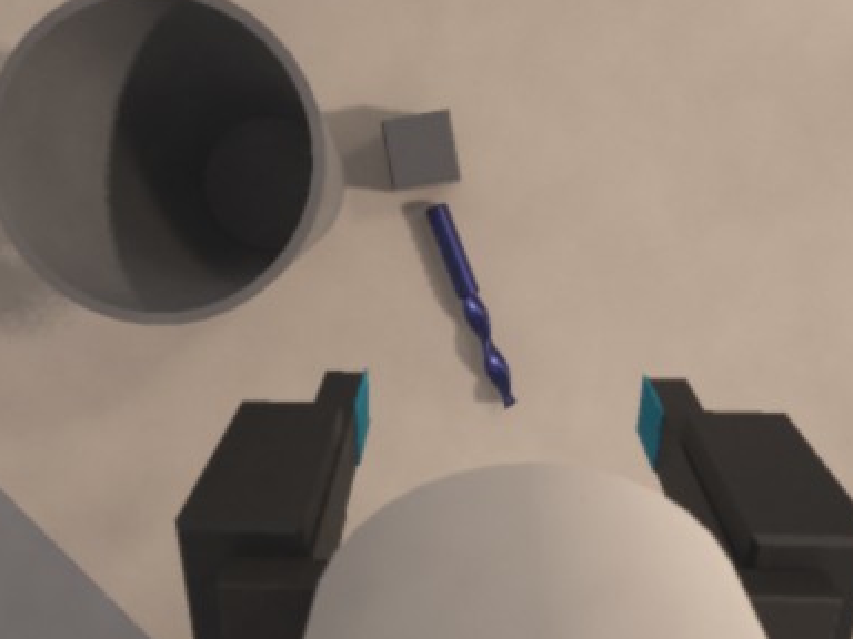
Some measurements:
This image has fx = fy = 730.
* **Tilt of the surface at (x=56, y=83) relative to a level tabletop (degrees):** 84°
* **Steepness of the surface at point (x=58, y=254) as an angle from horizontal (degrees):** 84°
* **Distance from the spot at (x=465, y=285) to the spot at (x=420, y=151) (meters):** 0.05 m
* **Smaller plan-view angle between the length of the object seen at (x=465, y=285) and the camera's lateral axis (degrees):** 69°
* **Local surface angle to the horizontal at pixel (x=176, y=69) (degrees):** 84°
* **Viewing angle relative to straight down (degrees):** 8°
